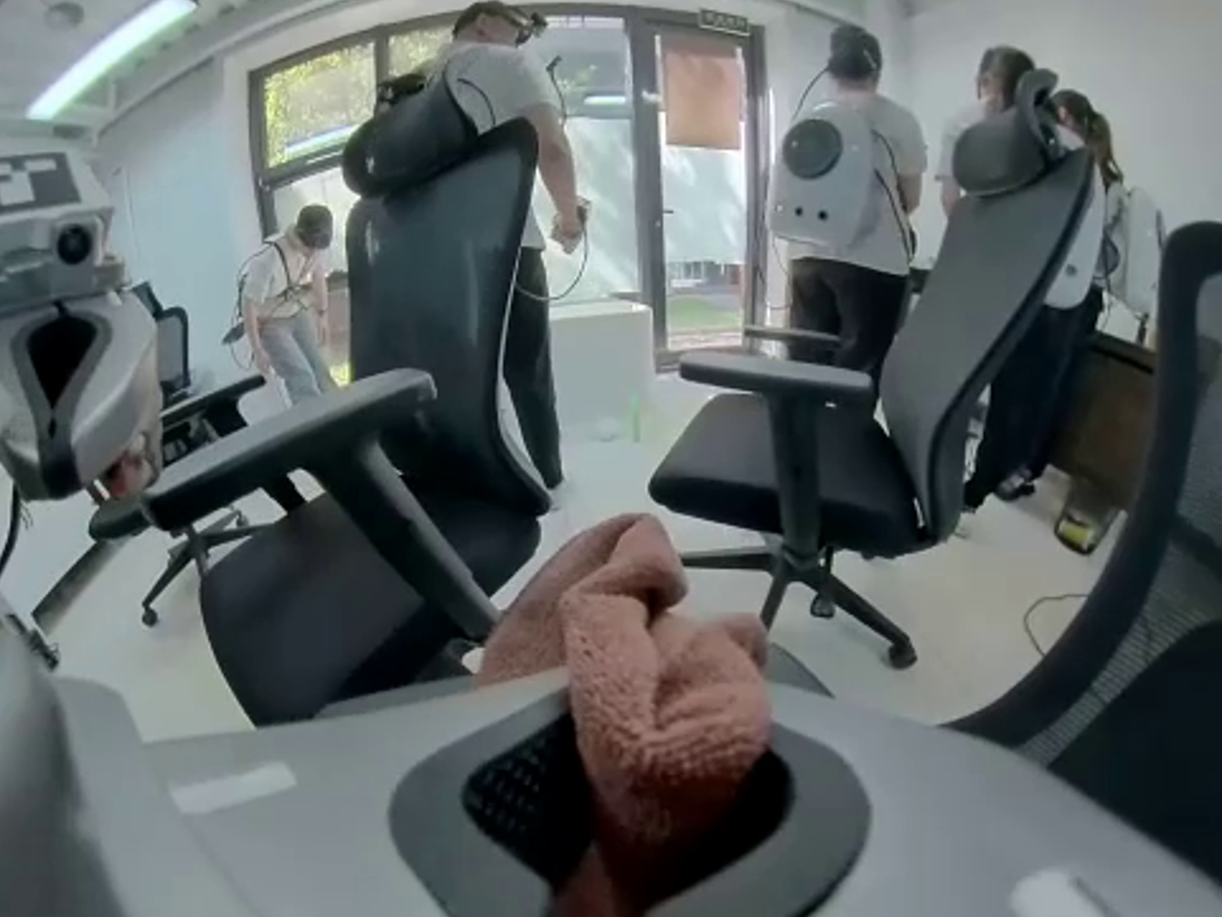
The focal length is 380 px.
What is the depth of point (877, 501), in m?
0.554
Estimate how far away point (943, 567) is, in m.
1.006
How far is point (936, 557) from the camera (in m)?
1.049
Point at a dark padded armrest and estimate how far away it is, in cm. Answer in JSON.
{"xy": [745, 372], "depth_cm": 43.3}
